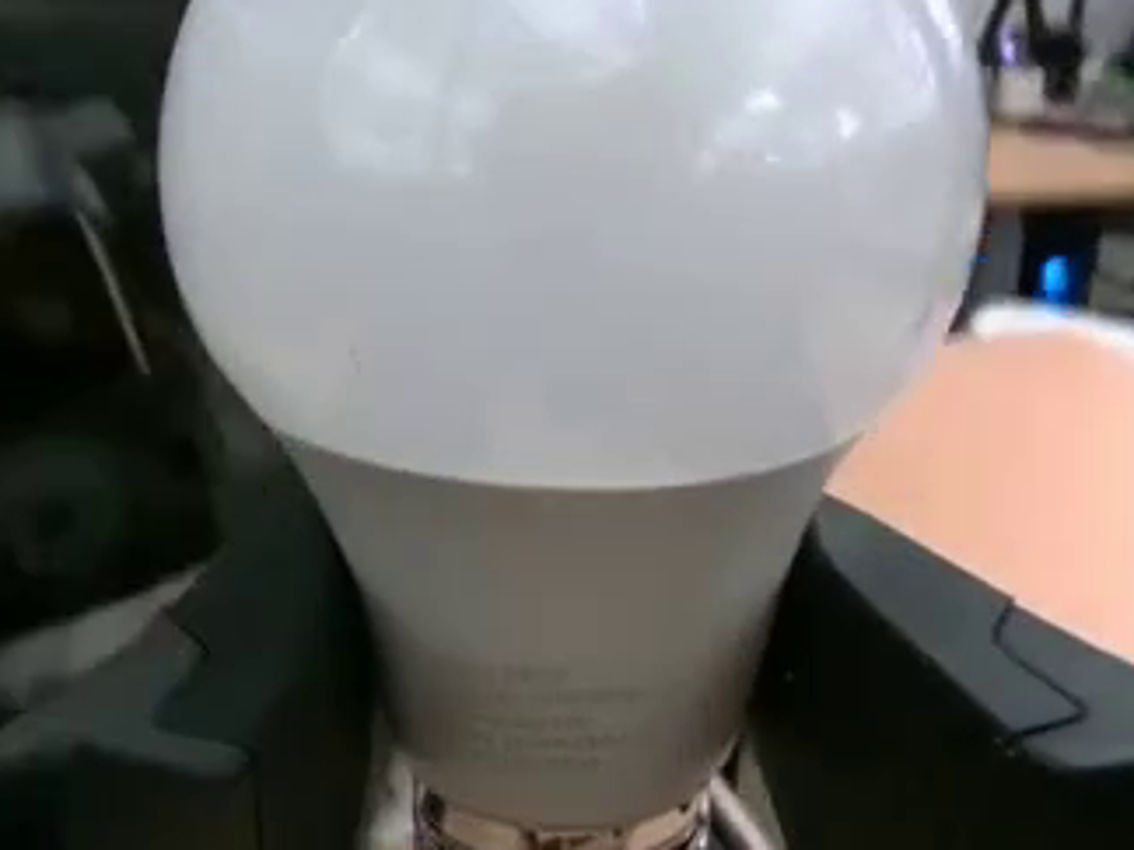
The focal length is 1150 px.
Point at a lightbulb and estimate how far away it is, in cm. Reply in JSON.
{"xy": [575, 120], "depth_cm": 6.4}
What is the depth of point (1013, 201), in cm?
227.8
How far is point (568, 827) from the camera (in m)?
0.091
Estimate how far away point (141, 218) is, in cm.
18.9
